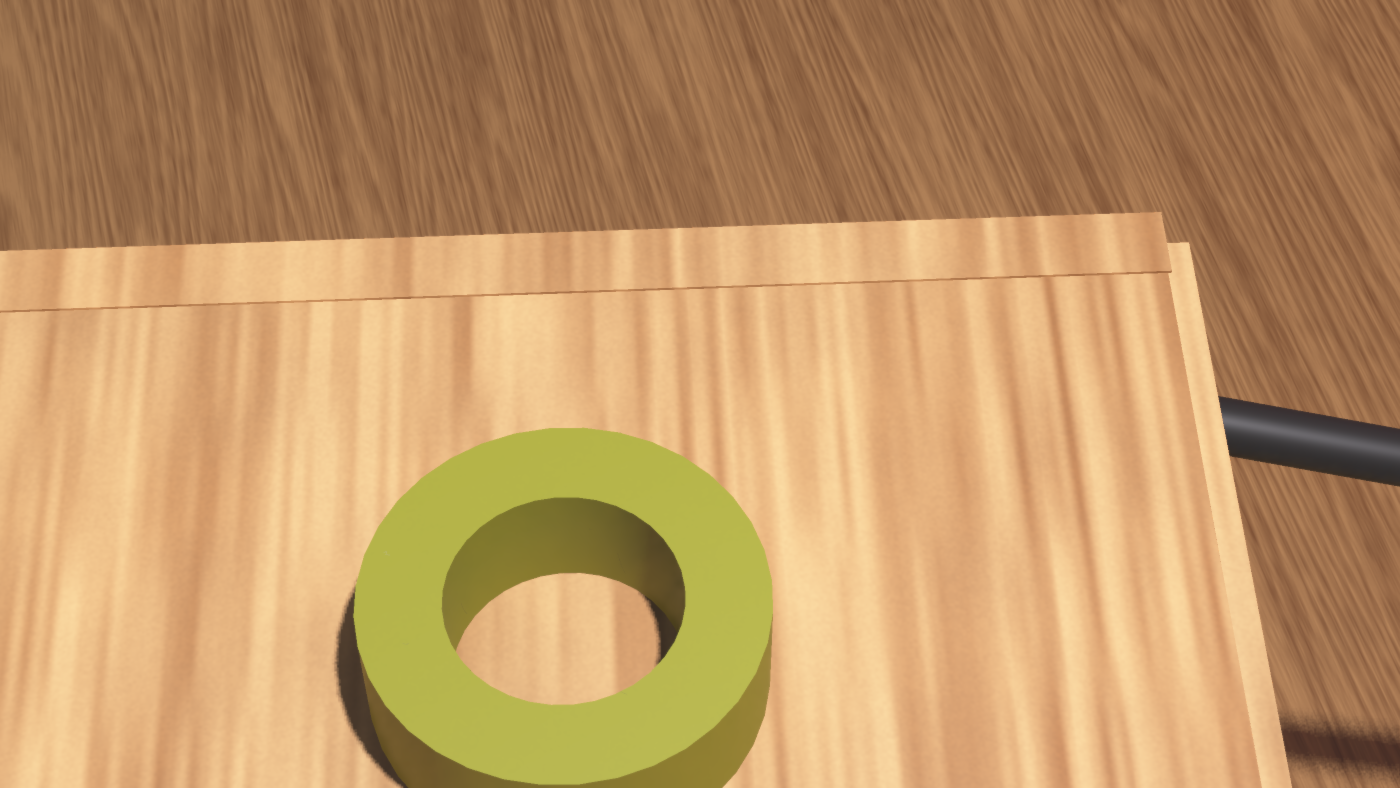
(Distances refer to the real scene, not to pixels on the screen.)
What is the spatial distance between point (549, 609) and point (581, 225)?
1.787 ft

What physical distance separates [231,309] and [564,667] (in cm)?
8.1

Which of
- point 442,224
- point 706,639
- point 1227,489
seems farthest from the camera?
point 442,224

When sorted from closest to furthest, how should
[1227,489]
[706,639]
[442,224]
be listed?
[706,639] < [1227,489] < [442,224]

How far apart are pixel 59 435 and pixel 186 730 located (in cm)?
5.4

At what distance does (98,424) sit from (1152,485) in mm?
153

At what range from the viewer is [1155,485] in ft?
1.310

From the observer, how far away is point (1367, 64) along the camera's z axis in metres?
0.967

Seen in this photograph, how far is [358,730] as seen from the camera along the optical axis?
0.376 m

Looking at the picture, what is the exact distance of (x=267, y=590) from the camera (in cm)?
38.9

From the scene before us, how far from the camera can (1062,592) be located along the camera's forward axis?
0.389 meters

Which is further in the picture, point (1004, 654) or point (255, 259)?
point (255, 259)

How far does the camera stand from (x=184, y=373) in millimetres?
411

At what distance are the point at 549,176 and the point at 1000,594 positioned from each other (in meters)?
0.565

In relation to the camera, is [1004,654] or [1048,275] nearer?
[1004,654]

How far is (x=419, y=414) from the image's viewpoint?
0.407 metres

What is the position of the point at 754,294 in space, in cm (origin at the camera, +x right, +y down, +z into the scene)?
(0.8, -1.5, 42.0)

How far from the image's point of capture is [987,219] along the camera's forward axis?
16.84 inches

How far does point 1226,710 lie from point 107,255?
17.9 centimetres

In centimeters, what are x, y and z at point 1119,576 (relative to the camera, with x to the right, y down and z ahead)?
(5.9, 2.6, 39.0)

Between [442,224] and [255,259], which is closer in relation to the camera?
[255,259]

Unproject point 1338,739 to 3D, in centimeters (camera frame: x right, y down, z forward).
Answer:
(18.6, 10.0, 81.1)

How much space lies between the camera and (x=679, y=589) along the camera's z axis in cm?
37.4
